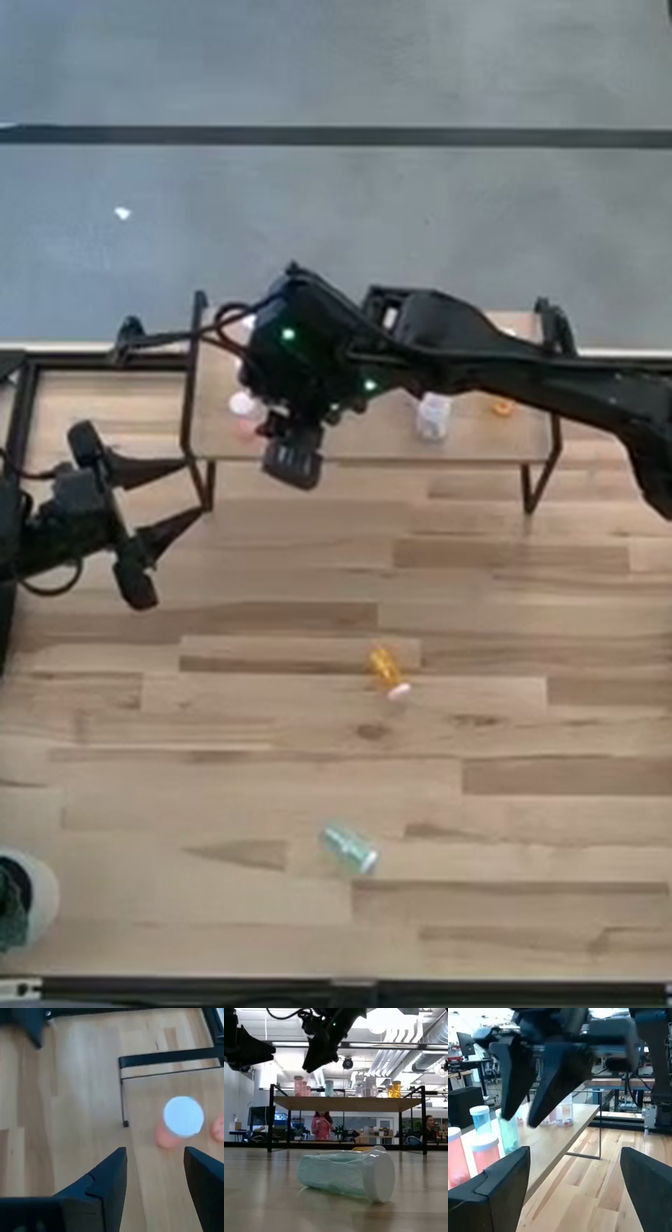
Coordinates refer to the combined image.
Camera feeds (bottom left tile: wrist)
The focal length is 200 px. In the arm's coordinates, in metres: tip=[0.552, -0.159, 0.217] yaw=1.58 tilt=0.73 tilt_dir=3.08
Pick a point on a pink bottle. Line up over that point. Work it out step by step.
Pink bottle: at (181, 1121)
Where the gripper would land: (147, 1170)
Error right in the image ≈ 0.015 m
Error up in the image ≈ 0.023 m
Image right, in the arm's axes = (cos(yaw), sin(yaw)) = (cos(1.58), sin(1.58)) = (-0.009, 1.000)
Image up, in the arm's axes = (-sin(yaw), cos(yaw)) = (-1.000, -0.009)
Move = error right * image right + error up * image up = 0.015 * (-0.009, 1.000) + 0.023 * (-1.000, -0.009) = (-0.023, 0.015) m
Target = tip + move = (0.552, -0.159) + (-0.023, 0.015) = (0.529, -0.144) m
Length of the move = sqrt((-0.023)^2 + 0.015^2) = 0.027 m
Lined up to begin with (within 0.02 m)? 0.027 >= 0.02, so no
